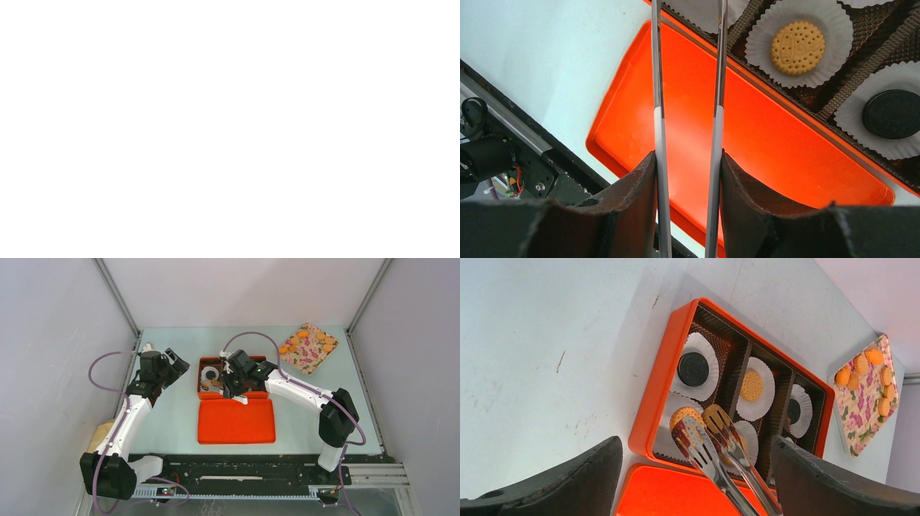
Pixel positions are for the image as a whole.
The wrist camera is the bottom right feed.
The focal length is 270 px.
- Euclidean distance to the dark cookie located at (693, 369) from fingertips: 8.7 in
